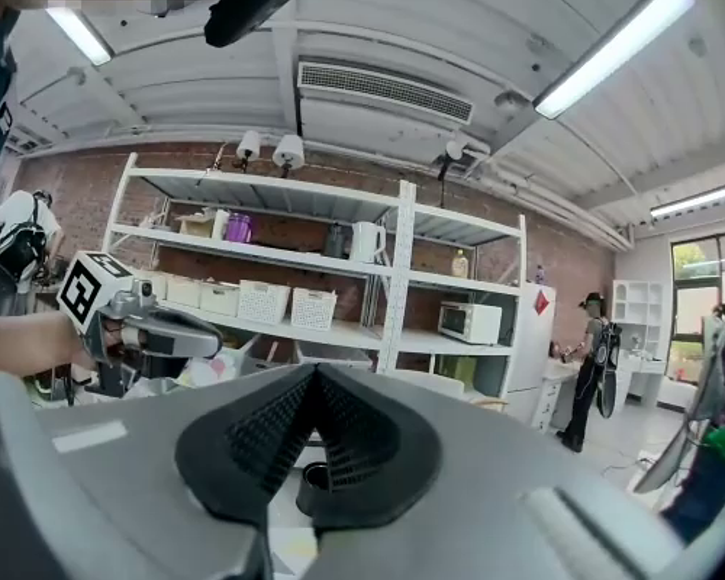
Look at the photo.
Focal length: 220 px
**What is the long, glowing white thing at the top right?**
A ceiling light

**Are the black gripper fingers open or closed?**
Closed or nearly closed, tips together

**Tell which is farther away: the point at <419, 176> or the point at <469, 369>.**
the point at <419, 176>

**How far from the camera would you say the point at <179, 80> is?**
0.98 meters

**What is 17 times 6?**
17 times 6 is 102.

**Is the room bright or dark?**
Bright

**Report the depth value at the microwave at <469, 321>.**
1.48 meters

